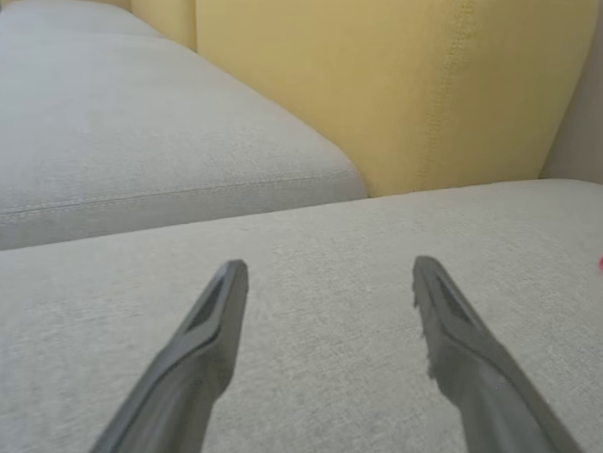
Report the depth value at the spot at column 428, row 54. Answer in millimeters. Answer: 535 mm
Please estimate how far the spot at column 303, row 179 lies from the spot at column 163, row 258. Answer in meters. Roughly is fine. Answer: 0.29 m
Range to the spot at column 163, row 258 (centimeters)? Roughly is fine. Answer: 29 cm
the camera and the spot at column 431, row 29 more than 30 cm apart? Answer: yes
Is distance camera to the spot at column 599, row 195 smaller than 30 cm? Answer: no
